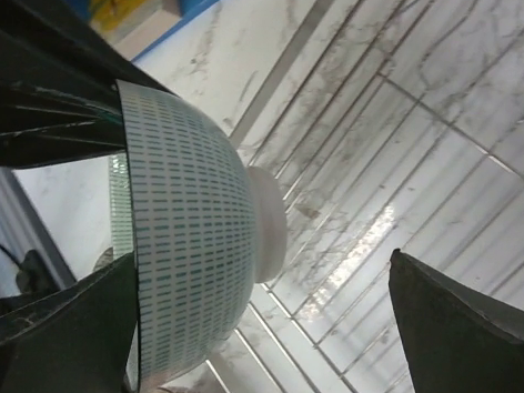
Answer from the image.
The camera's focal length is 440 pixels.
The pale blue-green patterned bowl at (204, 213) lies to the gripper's left.
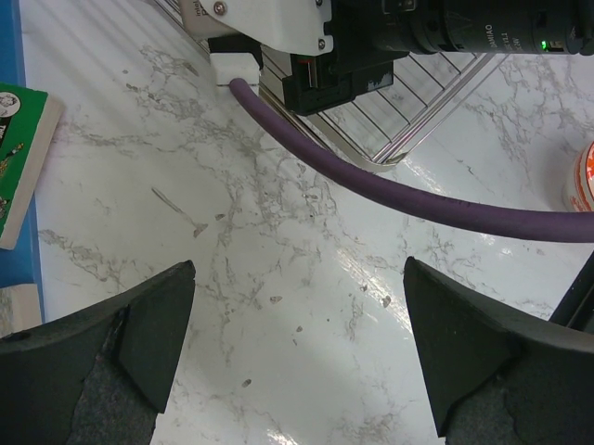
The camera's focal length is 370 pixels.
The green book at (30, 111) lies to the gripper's left.
